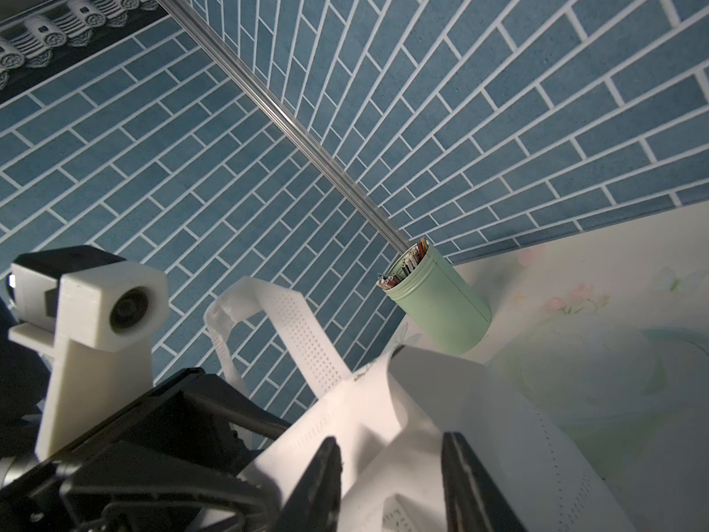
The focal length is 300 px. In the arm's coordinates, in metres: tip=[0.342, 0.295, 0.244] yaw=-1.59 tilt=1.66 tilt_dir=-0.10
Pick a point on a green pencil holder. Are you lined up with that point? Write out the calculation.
Green pencil holder: at (435, 296)
Going straight down, the gripper lands at: (428, 482)
Offset right in the image ~ -0.016 m (measured in the arm's xy plane; from this camera angle, the point appears right of the landing spot)
Offset up in the image ~ 0.354 m
Image right, in the arm's axes = (cos(yaw), sin(yaw)) = (cos(-1.59), sin(-1.59)) = (-0.019, -1.000)
Image up, in the arm's axes = (-sin(yaw), cos(yaw)) = (1.000, -0.019)
Move = offset right * image right + offset up * image up = -0.016 * (-0.019, -1.000) + 0.354 * (1.000, -0.019) = (0.354, 0.009) m
New position = tip + move = (0.342, 0.295) + (0.354, 0.009) = (0.696, 0.304) m
Length of the move = sqrt(0.354**2 + 0.009**2) = 0.354 m
Lined up (within 0.02 m)? 0.354 >= 0.02, so no
